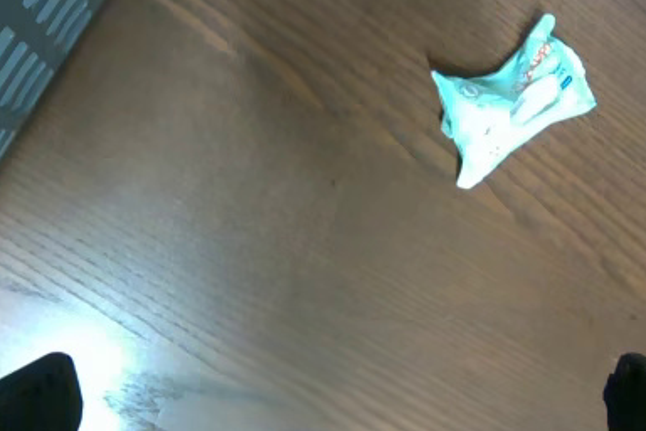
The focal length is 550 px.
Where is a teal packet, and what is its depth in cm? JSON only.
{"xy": [500, 106], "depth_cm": 36.0}
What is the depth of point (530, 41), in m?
0.382
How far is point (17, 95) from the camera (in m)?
0.266
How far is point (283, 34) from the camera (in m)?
0.360
